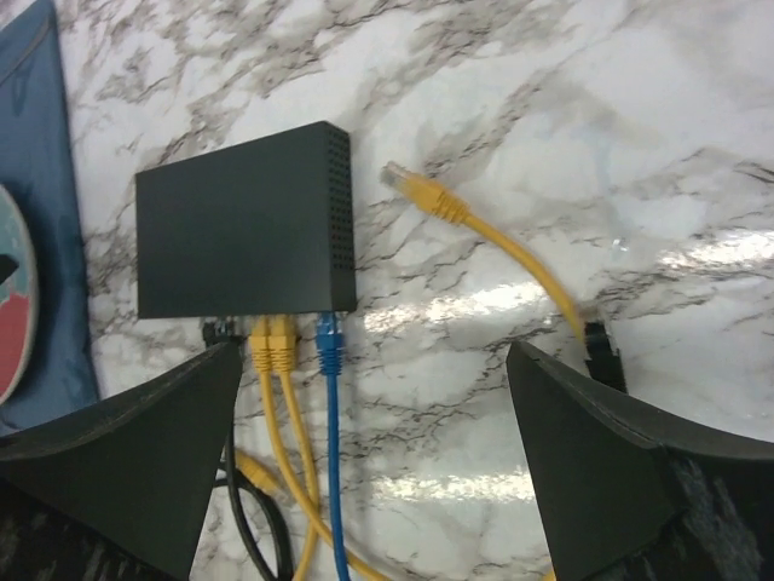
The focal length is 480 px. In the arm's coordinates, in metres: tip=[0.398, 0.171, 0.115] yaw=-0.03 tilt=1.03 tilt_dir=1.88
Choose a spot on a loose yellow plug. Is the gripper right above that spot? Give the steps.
Loose yellow plug: pixel (417, 188)
Where the gripper would land: (474, 344)
Error right in the picture ≈ -0.013 m
Error up in the picture ≈ 0.071 m
Picture right, in the arm's axes = (cos(yaw), sin(yaw)) = (cos(-0.03), sin(-0.03)) = (1.000, -0.030)
Picture up, in the arm's axes = (-sin(yaw), cos(yaw)) = (0.030, 1.000)
Move = error right * picture right + error up * picture up = -0.013 * (1.000, -0.030) + 0.071 * (0.030, 1.000) = (-0.011, 0.071) m
Target = tip + move = (0.398, 0.171) + (-0.011, 0.071) = (0.387, 0.242) m
Distance to move = sqrt((-0.011)^2 + 0.071^2) = 0.072 m
Lined up (within 0.02 m)? 0.072 >= 0.02, so no
